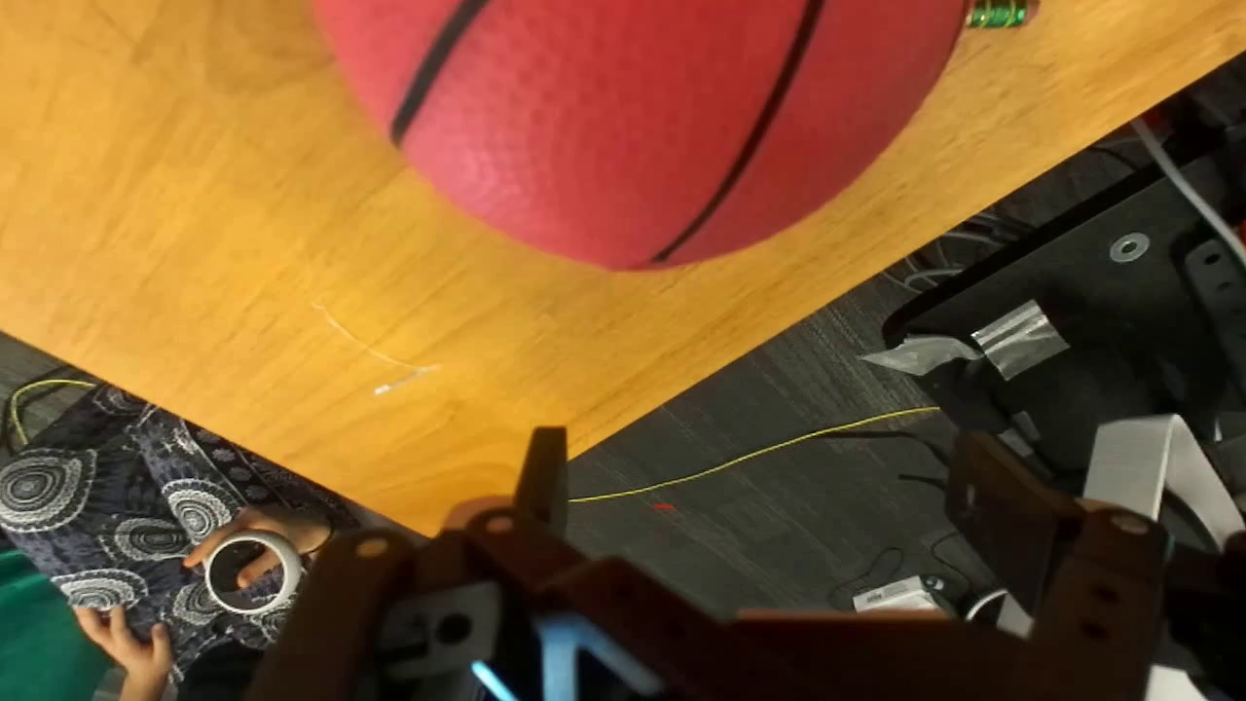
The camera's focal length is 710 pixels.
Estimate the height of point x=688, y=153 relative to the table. 11.5 centimetres.
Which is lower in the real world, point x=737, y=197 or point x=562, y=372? Point x=562, y=372.
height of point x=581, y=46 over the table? 11.5 centimetres.
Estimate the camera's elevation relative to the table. 20.8 centimetres.
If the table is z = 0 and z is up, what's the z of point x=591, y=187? 11.3 centimetres.
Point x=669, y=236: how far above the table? 11.1 centimetres.
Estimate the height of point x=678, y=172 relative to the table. 11.4 centimetres.
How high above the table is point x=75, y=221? 0.0 centimetres.
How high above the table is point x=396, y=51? 10.7 centimetres.
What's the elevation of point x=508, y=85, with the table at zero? 11.4 centimetres.
